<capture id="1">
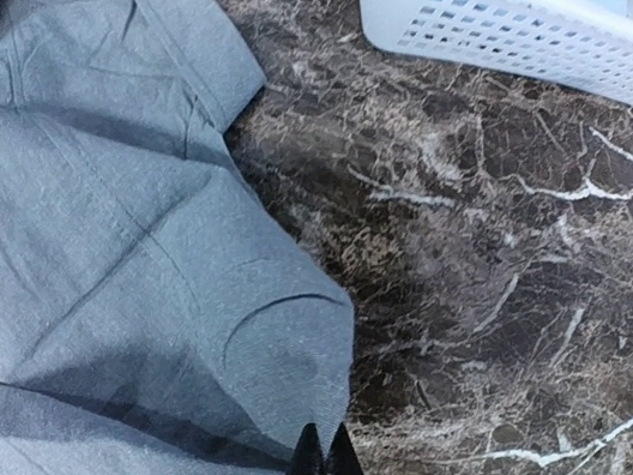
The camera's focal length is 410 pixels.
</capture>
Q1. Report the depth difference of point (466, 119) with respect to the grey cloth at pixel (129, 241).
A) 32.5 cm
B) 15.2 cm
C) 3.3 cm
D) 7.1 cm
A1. D)

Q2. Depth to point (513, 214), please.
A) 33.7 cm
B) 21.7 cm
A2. B)

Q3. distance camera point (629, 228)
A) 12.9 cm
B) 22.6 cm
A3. B)

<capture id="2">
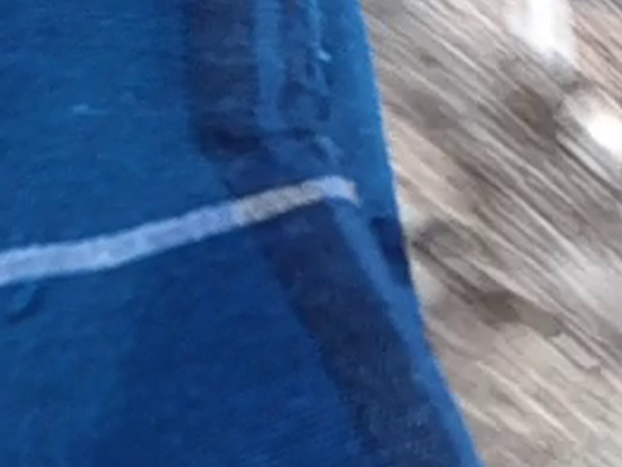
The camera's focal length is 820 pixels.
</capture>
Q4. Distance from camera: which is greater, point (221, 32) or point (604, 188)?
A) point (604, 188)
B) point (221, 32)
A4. A)

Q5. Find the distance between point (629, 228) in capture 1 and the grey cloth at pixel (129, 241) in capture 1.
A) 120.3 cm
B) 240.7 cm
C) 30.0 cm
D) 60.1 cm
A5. C)

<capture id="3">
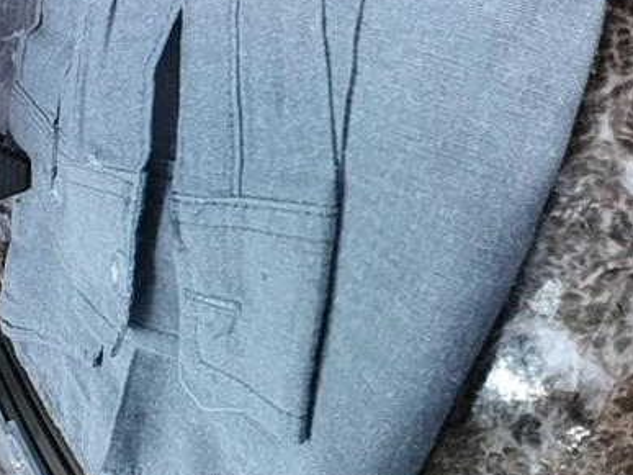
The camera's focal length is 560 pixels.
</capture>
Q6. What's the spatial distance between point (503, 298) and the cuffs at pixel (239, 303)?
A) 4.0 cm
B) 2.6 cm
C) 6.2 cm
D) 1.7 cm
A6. C)

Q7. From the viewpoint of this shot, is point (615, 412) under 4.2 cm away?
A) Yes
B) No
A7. B)

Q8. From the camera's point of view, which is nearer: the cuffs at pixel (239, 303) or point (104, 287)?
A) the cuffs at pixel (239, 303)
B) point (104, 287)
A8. A)

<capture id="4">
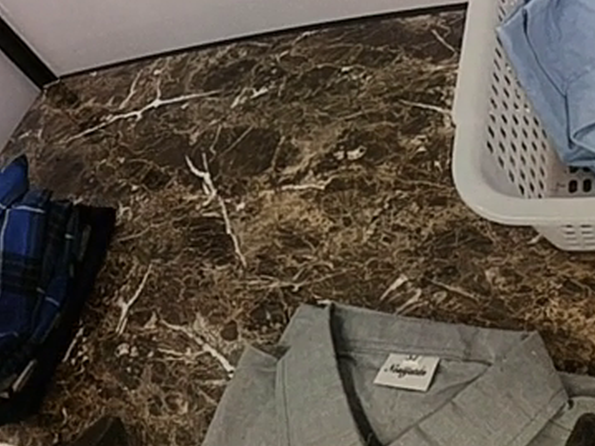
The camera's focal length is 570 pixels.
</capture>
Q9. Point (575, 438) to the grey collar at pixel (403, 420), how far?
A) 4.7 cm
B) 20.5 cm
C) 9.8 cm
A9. B)

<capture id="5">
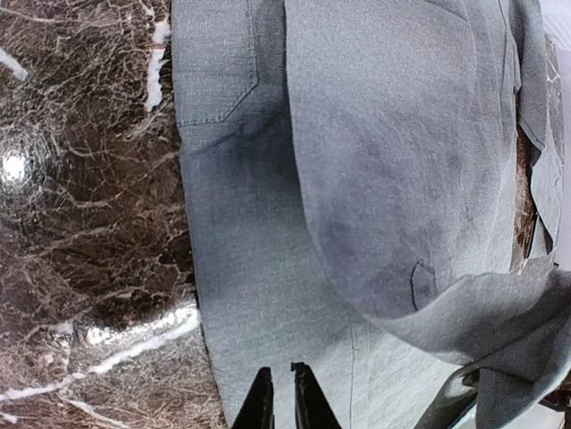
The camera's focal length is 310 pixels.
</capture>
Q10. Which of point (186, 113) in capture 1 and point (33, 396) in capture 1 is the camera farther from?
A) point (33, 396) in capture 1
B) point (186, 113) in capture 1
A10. B)

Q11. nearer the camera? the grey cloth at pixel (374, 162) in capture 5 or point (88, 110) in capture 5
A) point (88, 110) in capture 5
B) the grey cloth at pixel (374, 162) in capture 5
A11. A)

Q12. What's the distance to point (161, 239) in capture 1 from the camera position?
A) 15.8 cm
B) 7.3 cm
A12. A)

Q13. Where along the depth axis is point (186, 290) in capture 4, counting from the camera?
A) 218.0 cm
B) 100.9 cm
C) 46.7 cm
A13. C)

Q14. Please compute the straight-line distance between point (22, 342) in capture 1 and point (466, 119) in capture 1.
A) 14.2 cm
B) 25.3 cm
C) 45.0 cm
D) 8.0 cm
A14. B)

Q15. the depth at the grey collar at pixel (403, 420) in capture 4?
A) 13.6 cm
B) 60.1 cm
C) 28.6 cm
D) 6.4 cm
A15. C)

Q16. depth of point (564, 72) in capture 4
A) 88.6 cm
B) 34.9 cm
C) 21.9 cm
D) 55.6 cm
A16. B)

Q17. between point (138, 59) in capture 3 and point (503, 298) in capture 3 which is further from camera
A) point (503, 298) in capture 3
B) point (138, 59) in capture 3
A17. B)

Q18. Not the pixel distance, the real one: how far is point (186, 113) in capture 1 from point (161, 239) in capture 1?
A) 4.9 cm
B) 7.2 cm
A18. B)

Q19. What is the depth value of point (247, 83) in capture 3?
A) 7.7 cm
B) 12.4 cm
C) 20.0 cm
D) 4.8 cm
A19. B)

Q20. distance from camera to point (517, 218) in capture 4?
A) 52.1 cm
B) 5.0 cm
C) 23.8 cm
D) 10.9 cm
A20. C)

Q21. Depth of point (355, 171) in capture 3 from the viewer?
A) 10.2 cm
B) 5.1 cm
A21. A)

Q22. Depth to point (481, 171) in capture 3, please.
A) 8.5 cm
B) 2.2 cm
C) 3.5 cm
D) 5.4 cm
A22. A)

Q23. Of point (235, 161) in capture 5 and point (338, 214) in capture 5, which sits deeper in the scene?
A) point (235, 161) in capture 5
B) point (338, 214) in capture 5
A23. B)

